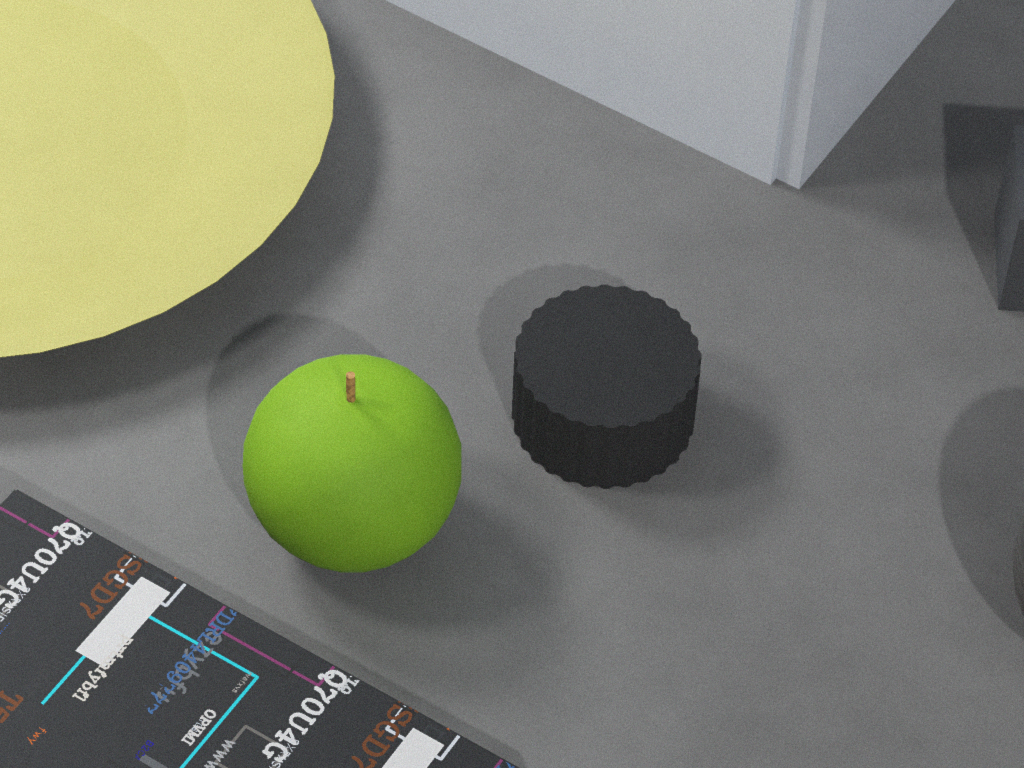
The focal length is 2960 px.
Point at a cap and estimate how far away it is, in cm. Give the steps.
Location: (605, 386)
Edges: (597, 485), (613, 287)
Size in the image = √((613 − 597)² + (485 − 287)²) = 199 px
Actual size ≈ 5.8 cm
Distance = focal length × actual size / size in the image = 2960 × 5.8 / 199 = 86.3 cm
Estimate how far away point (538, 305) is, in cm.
89.1
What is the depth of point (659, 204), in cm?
91.8
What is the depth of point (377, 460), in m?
0.787
